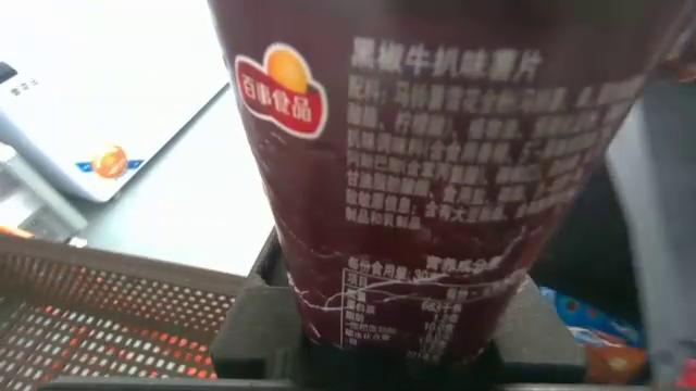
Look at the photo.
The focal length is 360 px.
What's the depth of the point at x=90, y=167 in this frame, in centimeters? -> About 122.0 cm from the camera.
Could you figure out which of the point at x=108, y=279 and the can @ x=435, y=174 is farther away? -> Farther: the point at x=108, y=279
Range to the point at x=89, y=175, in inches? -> 48.0 in, roughly.
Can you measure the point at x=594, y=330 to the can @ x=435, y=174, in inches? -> roughly 21.8 in
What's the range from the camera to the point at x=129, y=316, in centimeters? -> Around 31.9 cm.
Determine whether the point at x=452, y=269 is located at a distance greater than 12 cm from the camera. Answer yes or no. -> no
